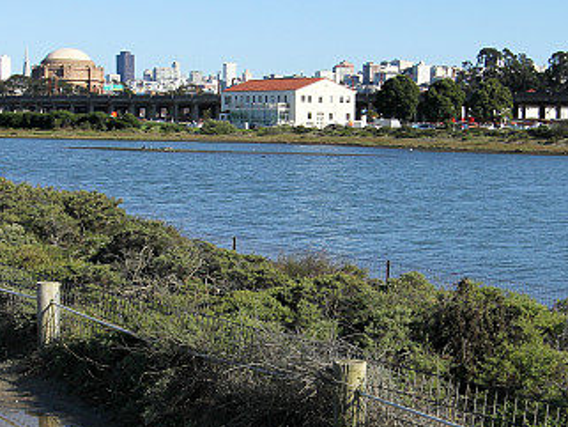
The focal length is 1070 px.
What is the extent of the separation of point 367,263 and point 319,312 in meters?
19.2

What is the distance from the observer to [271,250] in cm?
3078

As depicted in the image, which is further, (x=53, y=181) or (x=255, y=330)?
(x=53, y=181)

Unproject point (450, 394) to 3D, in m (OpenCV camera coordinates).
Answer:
(1.36, 1.47, 8.67)

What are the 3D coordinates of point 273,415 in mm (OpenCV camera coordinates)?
(-86, 1646, 8672)

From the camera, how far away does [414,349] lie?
10.4m

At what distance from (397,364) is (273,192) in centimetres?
5888

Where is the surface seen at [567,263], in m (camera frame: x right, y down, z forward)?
(10.03, 1.76, 37.83)

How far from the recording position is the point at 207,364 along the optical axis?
30.7 ft

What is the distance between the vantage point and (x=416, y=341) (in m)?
11.5

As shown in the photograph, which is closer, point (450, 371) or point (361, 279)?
point (450, 371)

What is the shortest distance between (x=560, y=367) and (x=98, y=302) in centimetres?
553

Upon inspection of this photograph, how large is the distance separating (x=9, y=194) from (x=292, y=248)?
1132 cm

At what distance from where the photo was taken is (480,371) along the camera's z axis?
9765 millimetres

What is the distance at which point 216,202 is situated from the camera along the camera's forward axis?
58409mm

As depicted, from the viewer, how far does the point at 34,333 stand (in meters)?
12.3

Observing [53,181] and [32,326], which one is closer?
[32,326]

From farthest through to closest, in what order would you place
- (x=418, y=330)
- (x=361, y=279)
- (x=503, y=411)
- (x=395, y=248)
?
1. (x=395, y=248)
2. (x=361, y=279)
3. (x=418, y=330)
4. (x=503, y=411)

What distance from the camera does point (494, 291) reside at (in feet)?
46.7

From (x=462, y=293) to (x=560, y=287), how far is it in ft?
53.7

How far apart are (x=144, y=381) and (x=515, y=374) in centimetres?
339

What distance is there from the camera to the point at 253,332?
961cm

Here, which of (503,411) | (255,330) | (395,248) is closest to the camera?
(503,411)
